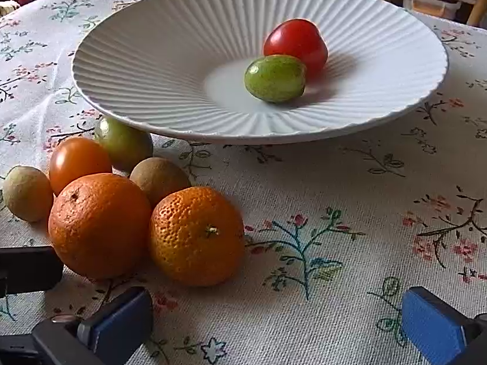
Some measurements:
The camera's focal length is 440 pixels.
Can I get the width of the orange @ (196, 230)? No need to be exact. -> Around 3 centimeters.
